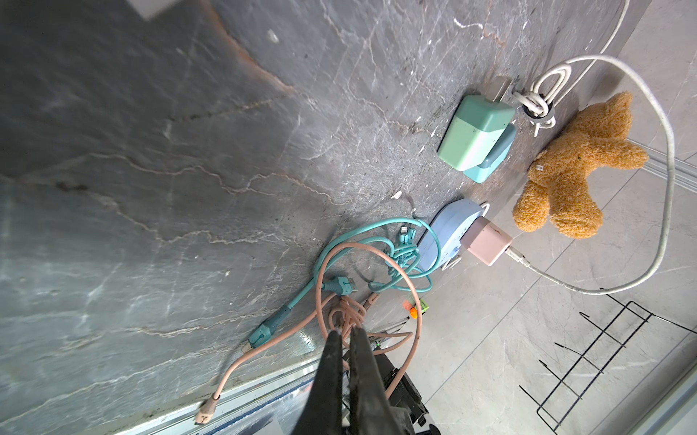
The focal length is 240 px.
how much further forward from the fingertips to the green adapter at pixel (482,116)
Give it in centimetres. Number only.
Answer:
11.0
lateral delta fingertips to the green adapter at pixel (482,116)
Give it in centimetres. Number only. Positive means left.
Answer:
-9.1
